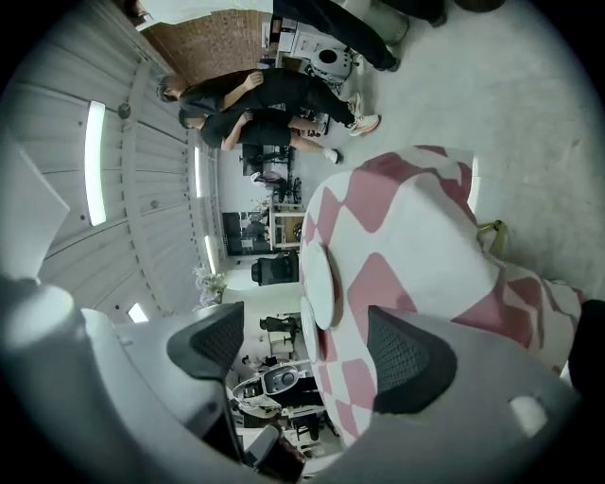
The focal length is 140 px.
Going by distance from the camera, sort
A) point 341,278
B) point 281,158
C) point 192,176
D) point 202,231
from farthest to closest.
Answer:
point 281,158
point 202,231
point 192,176
point 341,278

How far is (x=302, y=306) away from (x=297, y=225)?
1.795 metres

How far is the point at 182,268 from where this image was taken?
2751 millimetres

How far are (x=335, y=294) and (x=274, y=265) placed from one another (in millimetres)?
2322

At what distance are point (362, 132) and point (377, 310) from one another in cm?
140.8

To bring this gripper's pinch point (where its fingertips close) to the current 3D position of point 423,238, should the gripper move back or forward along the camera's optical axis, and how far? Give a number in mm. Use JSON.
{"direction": "back", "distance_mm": 38}

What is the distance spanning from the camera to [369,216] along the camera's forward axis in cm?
11.8

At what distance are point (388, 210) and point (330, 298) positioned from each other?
0.435ft

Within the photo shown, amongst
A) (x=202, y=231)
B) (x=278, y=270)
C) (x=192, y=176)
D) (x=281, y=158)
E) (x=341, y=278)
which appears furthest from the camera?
(x=281, y=158)

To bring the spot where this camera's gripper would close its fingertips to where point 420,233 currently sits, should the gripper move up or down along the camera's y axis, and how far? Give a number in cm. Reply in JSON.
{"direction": "up", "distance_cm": 5.5}

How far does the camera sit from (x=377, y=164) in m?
0.113

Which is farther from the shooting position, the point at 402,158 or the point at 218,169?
the point at 218,169

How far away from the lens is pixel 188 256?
10.046ft

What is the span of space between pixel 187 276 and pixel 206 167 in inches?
126.86

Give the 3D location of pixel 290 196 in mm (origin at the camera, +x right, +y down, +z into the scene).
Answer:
(-339, -1123, 3744)

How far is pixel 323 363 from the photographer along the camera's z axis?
0.237 m

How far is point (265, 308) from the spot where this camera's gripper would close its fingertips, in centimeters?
32.2

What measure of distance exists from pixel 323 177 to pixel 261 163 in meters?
3.333

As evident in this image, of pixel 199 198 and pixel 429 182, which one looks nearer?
pixel 429 182

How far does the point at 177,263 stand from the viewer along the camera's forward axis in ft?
8.394

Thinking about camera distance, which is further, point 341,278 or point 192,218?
point 192,218

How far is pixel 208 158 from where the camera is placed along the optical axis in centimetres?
371.7

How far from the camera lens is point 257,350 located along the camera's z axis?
3765 mm

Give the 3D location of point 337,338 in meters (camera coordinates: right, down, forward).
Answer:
(0.049, 0.147, 0.182)

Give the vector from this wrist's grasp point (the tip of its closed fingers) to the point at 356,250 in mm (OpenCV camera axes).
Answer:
(61, -41, 33)

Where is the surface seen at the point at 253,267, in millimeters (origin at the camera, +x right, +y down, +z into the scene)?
(-857, 517, 2389)

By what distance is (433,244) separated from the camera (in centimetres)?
6.2
